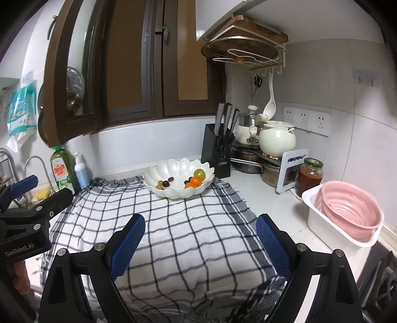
For this image, determine the depth of the white scalloped bowl @ [174, 193]. Tell me briefly.
Answer:
It's about 0.479 m away.
For this image, determine the depth of the green fruit @ [200, 173]. Tell me briefly.
Answer:
It's about 0.614 m away.
For this image, determine the depth of the checked cloth @ [169, 236]. Tell me briefly.
Answer:
It's about 0.376 m away.
For this image, determine the depth of the sauce jar @ [310, 175]. Tell me briefly.
Answer:
It's about 0.447 m away.
For this image, determine the depth of the spot at pixel [171, 253]. Tell me briefly.
Answer:
It's about 0.324 m away.
For this image, determine the depth of the cream kettle @ [278, 142]. Tell me briefly.
Answer:
It's about 0.500 m away.
Estimate the distance that separates the knife block @ [219, 153] and the spot at pixel [190, 240]. Tell me briefly.
Answer:
About 0.383 m, straight-line.
camera to the knife block @ [219, 153] distance pls
Tell me briefly.
Answer:
It's roughly 0.632 m from the lens.
